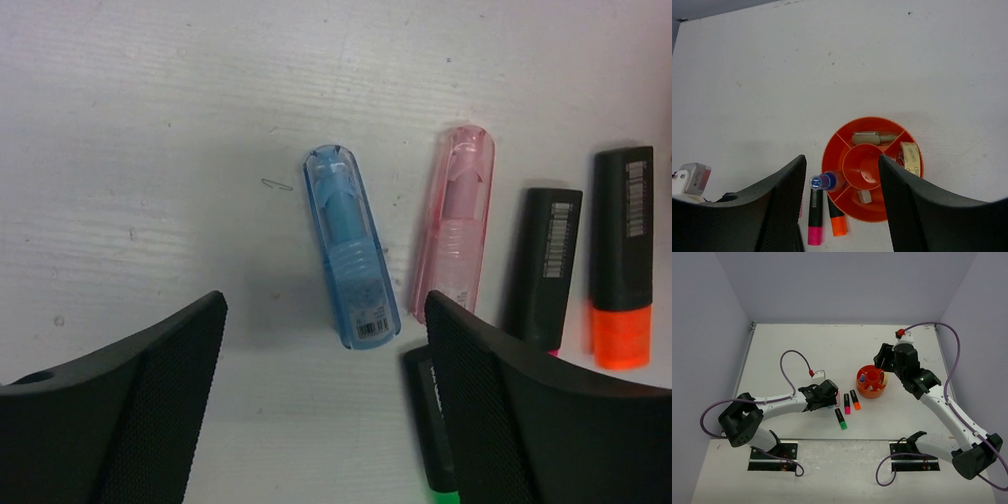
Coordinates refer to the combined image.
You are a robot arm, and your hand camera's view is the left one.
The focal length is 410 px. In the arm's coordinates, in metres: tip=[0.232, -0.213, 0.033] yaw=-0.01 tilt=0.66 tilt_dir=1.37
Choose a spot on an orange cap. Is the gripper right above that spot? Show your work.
Orange cap: at (622, 338)
Where the gripper would land: (312, 298)
Gap right in the image ≈ 0.146 m
Gap up in the image ≈ -0.022 m
Image right, in the arm's axes = (cos(yaw), sin(yaw)) = (cos(-0.01), sin(-0.01)) = (1.000, -0.010)
Image up, in the arm's axes = (-sin(yaw), cos(yaw)) = (0.010, 1.000)
Move = gap right × image right + gap up × image up = 0.146 × (1.000, -0.010) + (-0.022) × (0.010, 1.000) = (0.146, -0.023) m
Goal = tip + move = (0.232, -0.213) + (0.146, -0.023) = (0.378, -0.236) m
Distance to move = √(0.146² + (-0.023)²) = 0.148 m
Lined up (within 0.02 m)? 0.148 ≥ 0.02, so no
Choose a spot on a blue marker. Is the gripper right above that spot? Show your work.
Blue marker: at (352, 258)
Where the gripper would land: (312, 298)
Gap right in the image ≈ 0.015 m
Gap up in the image ≈ 0.020 m
Image right, in the arm's axes = (cos(yaw), sin(yaw)) = (cos(-0.01), sin(-0.01)) = (1.000, -0.010)
Image up, in the arm's axes = (-sin(yaw), cos(yaw)) = (0.010, 1.000)
Move = gap right × image right + gap up × image up = 0.015 × (1.000, -0.010) + 0.020 × (0.010, 1.000) = (0.015, 0.020) m
Goal = tip + move = (0.232, -0.213) + (0.015, 0.020) = (0.247, -0.193) m
Distance to move = √(0.015² + 0.020²) = 0.025 m
Lined up (within 0.02 m)? 0.025 ≥ 0.02, so no
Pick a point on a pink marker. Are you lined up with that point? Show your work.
Pink marker: at (454, 225)
Where the gripper would land: (312, 298)
Gap right in the image ≈ 0.057 m
Gap up in the image ≈ 0.034 m
Image right, in the arm's axes = (cos(yaw), sin(yaw)) = (cos(-0.01), sin(-0.01)) = (1.000, -0.010)
Image up, in the arm's axes = (-sin(yaw), cos(yaw)) = (0.010, 1.000)
Move = gap right × image right + gap up × image up = 0.057 × (1.000, -0.010) + 0.034 × (0.010, 1.000) = (0.057, 0.033) m
Goal = tip + move = (0.232, -0.213) + (0.057, 0.033) = (0.289, -0.180) m
Distance to move = √(0.057² + 0.033²) = 0.066 m
Lined up (within 0.02 m)? 0.066 ≥ 0.02, so no
